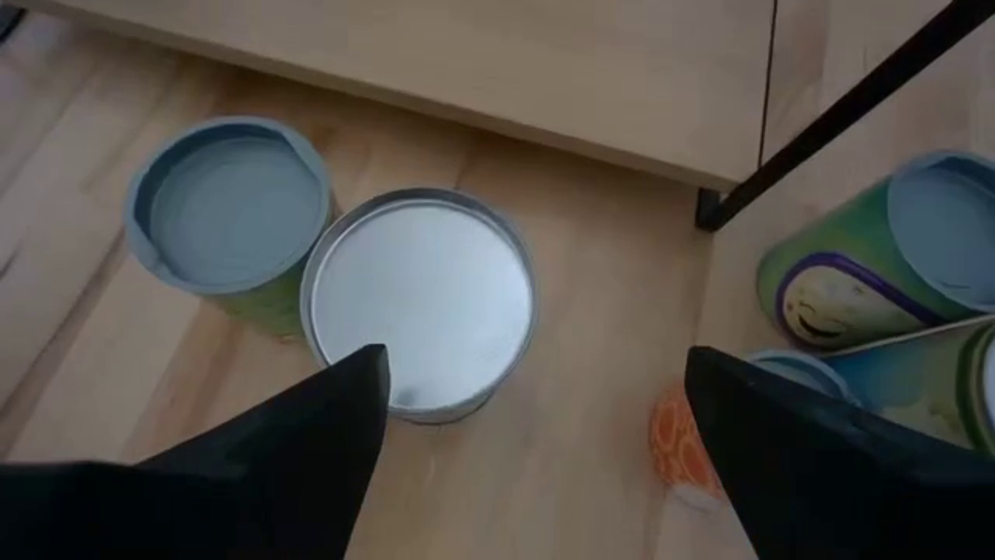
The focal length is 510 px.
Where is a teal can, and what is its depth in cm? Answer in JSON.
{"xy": [229, 209], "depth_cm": 17.1}
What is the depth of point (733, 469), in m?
0.089
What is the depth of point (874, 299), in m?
0.193
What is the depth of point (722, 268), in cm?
26.9
